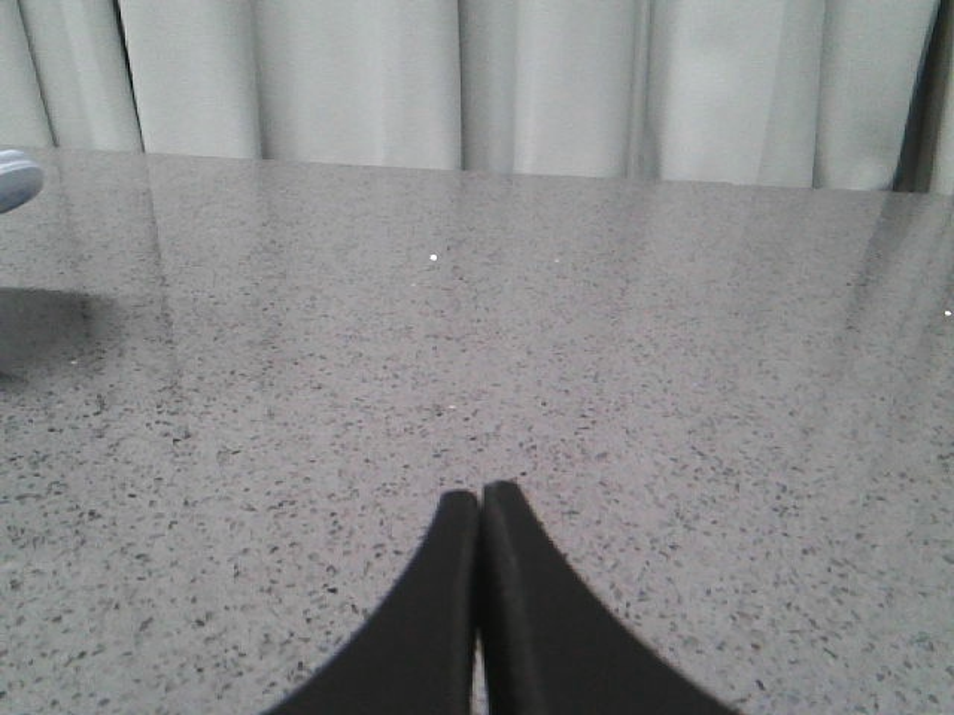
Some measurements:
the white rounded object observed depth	28.0 cm
